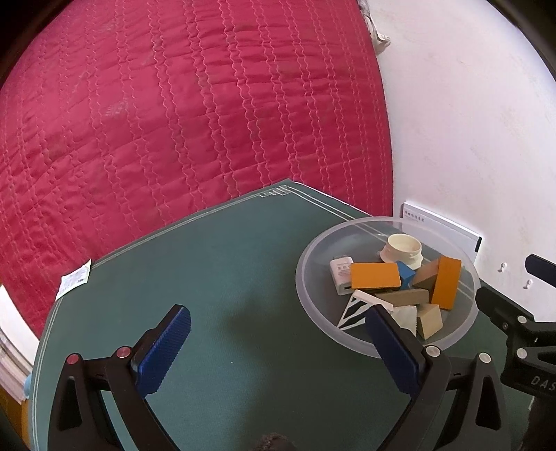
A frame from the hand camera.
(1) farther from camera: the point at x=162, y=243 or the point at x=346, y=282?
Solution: The point at x=162, y=243.
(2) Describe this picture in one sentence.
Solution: Black gripper parts reach in over a dark green surface where a clear round bowl holds assorted blocks, with a quilted red panel and a white wall behind.
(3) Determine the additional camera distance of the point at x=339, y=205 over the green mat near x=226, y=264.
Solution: Approximately 10.0 cm.
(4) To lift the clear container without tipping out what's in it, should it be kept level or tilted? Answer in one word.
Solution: Level
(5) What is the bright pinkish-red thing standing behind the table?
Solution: It looks like a quilted cloth or padded panel with a stitched pattern.
